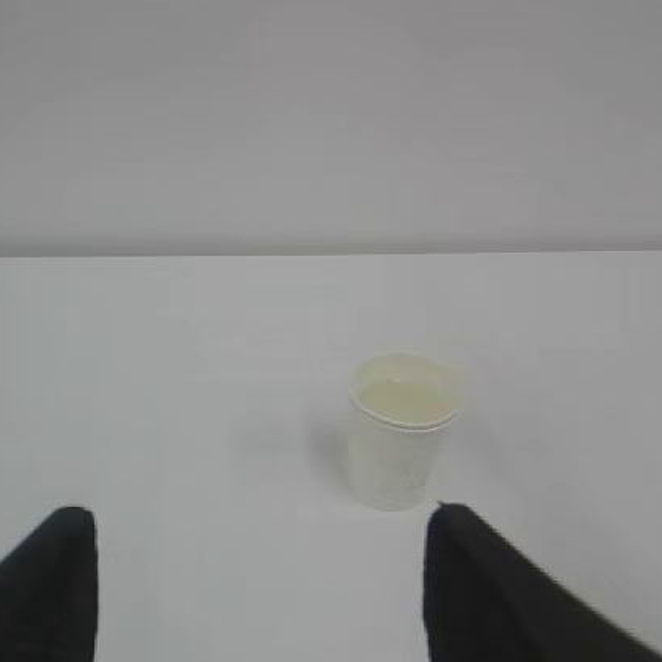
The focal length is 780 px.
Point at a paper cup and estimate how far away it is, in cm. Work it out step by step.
Location: (398, 429)
Edge pixels: (361, 502), (420, 357)
Size in the image = √((420 − 361)² + (502 − 357)²) = 157 px
True size ≈ 10.2 cm
Depth = focal length × true size / size in the image = 780 × 10.2 / 157 = 50.7 cm
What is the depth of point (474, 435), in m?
0.57
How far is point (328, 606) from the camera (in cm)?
45.0
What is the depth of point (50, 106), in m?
0.66
